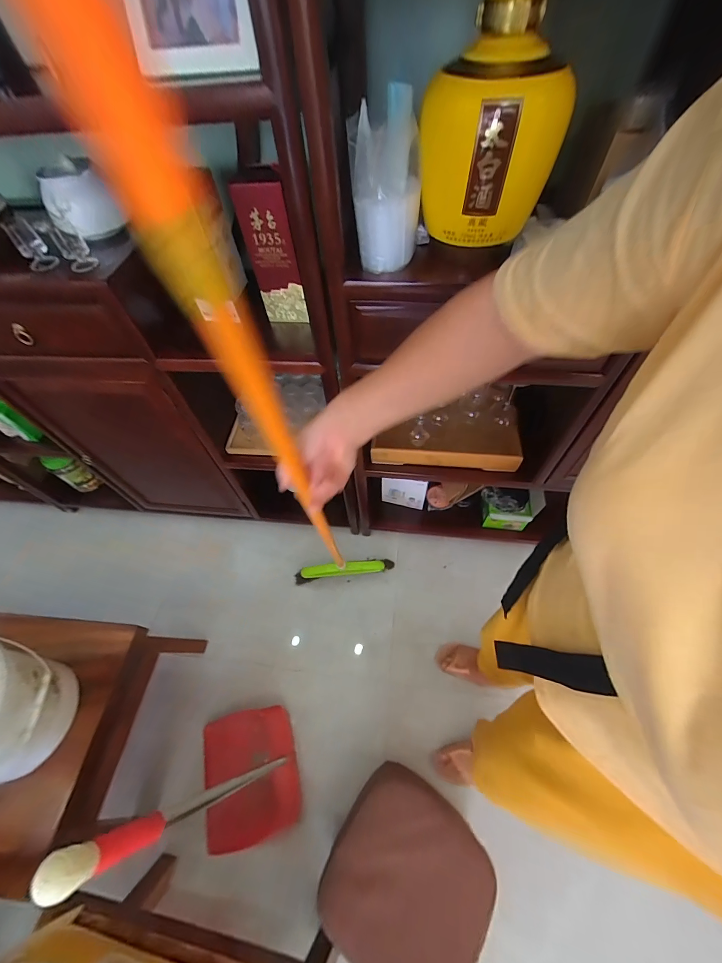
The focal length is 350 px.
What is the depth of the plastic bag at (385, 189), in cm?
48.4
